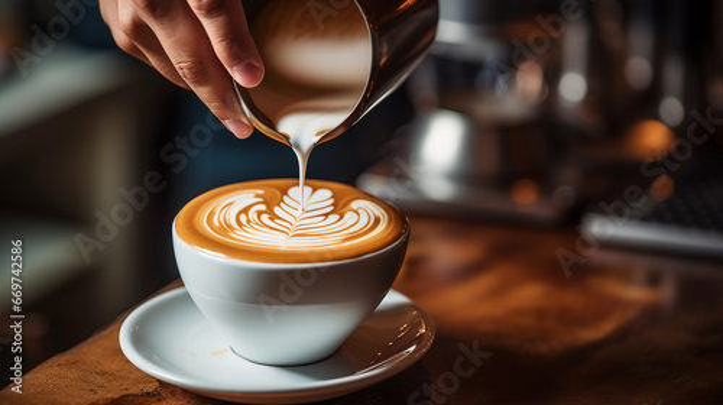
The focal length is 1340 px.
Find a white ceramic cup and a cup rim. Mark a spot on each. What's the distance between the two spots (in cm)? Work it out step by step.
White ceramic cup: pixel (287, 298), depth ≈ 59.2 cm
Cup rim: pixel (301, 263), depth ≈ 58.6 cm
Gap across the image ≈ 1.7 cm
Depth gap = 59.2 - 58.6 = 0.6 cm
Distance = √(gap across the image² + depth gap²) = √(1.7² + 0.6²) = 1.8 cm
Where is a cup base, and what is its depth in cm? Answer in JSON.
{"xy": [282, 363], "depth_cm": 62.5}
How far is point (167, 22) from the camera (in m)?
0.609
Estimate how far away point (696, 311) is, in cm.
71.2
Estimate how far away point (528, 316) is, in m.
0.706
